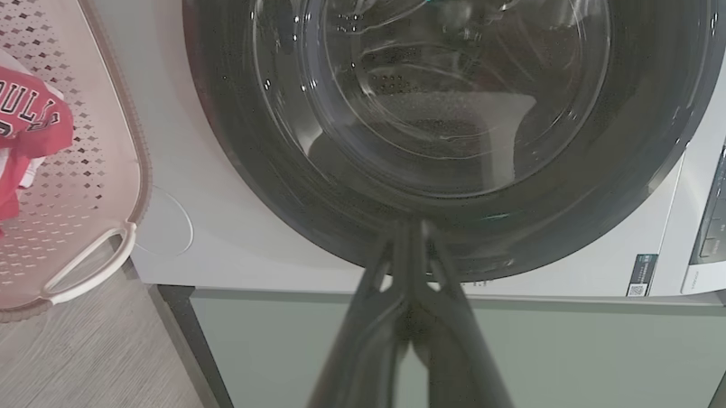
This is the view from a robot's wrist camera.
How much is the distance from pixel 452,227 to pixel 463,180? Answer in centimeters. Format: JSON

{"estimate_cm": 5.7}

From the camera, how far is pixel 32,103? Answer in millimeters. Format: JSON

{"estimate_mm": 376}

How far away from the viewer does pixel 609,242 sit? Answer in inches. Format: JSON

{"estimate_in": 19.3}

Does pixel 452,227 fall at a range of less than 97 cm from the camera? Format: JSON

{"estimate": true}

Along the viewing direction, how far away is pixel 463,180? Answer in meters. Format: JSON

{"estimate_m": 0.492}

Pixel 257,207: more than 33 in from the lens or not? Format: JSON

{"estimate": false}

